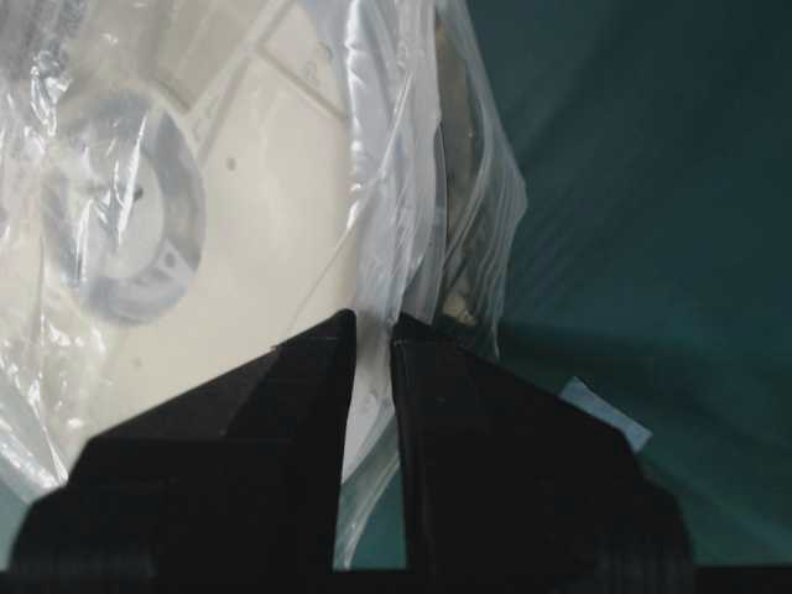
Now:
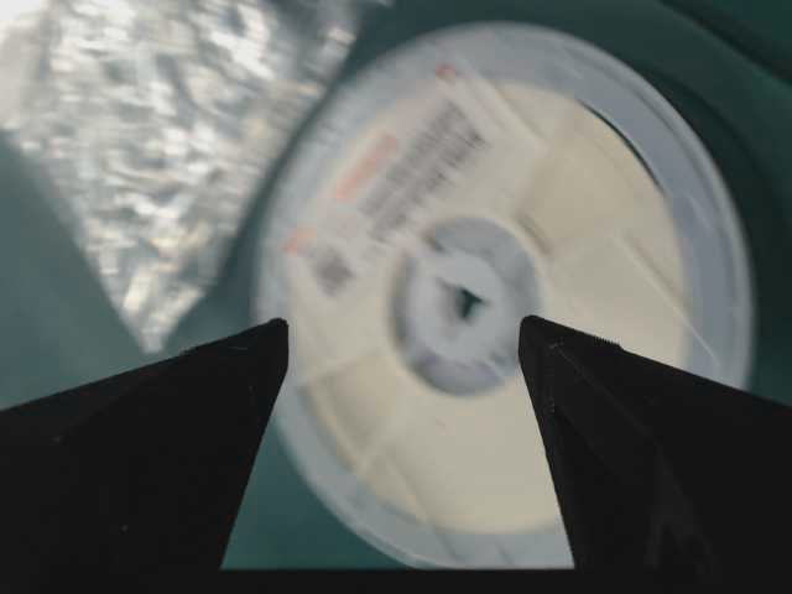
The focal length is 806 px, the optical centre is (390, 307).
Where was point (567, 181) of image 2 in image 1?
out of view
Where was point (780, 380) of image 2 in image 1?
out of view
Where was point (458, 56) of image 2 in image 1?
out of view
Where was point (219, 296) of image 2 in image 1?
out of view
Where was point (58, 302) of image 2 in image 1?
out of view
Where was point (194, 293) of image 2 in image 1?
out of view
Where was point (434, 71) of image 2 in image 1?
out of view
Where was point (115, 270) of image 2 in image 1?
out of view
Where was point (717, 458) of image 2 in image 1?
on the gripper
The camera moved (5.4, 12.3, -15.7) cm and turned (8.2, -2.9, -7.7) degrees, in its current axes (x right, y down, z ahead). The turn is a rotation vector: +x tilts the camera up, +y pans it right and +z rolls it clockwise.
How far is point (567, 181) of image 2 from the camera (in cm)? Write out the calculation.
Match in image 1: out of view, so can't triangulate
Depth: about 24.2 cm
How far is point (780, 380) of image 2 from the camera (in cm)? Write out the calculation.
Match in image 1: out of view, so can't triangulate
Depth: about 21.1 cm
